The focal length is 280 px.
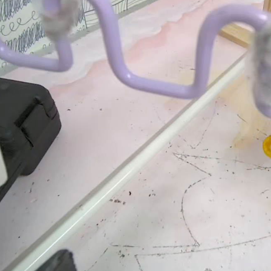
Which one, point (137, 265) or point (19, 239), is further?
point (19, 239)

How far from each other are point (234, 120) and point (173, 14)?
0.280 meters

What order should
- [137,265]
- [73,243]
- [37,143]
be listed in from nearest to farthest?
[137,265], [73,243], [37,143]

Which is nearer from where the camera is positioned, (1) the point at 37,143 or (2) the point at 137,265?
(2) the point at 137,265

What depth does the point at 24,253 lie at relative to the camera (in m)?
0.284

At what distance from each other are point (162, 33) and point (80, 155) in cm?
26.3

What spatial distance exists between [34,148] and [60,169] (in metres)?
0.033

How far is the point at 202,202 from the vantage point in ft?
0.942

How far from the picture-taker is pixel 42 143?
1.080 feet

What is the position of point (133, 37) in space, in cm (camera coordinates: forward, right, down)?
(48.8, 0.0, -16.0)

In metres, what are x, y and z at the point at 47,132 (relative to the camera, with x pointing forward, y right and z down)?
(0.333, -0.086, -0.005)

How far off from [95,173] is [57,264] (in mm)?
227

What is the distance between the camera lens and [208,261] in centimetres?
25.2

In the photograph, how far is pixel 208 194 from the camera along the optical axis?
292 mm

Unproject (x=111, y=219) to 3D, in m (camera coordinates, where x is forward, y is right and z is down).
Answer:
(0.291, -0.018, 0.073)

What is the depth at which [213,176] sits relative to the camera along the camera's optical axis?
30.4 cm

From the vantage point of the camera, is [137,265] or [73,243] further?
[73,243]

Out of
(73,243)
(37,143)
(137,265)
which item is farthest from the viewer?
(37,143)

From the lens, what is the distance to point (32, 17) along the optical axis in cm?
47.1

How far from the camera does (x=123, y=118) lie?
37.1cm

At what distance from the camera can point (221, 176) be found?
302 millimetres

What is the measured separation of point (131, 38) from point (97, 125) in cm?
18.8

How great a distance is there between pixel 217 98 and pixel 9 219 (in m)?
0.262
